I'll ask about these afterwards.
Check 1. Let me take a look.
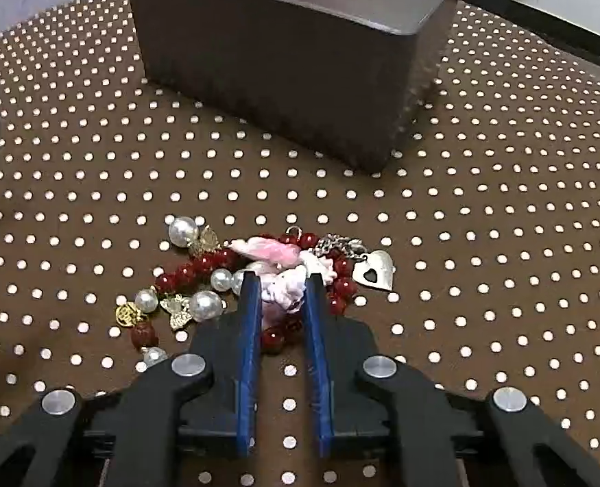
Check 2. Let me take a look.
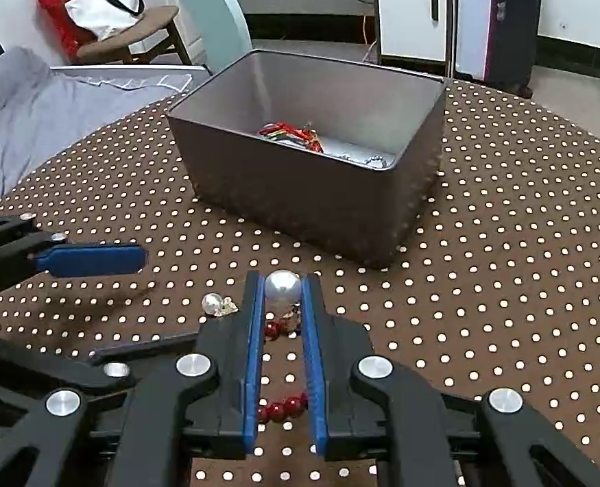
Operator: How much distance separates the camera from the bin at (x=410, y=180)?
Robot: Estimated at 20.2 cm.
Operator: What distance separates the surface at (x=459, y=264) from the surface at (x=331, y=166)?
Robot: About 9.0 cm apart.
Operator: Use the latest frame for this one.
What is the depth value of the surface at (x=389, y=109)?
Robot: The depth is 25.0 cm.
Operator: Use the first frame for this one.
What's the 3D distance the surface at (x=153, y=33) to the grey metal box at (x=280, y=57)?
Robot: They're about 7.4 cm apart.
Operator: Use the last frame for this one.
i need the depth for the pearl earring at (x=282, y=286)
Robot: It's roughly 11.9 cm from the lens.
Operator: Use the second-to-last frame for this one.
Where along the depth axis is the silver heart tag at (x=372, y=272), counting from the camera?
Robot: 14.8 cm.
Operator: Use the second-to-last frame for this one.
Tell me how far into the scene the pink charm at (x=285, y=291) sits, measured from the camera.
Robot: The pink charm at (x=285, y=291) sits about 12.2 cm away.
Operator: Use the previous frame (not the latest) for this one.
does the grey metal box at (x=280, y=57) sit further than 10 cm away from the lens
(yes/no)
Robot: Yes.
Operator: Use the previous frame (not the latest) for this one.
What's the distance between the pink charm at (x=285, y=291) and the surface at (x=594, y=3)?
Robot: Close to 228.3 cm.
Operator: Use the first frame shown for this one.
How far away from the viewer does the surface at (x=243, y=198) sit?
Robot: I'd say 16.4 cm.
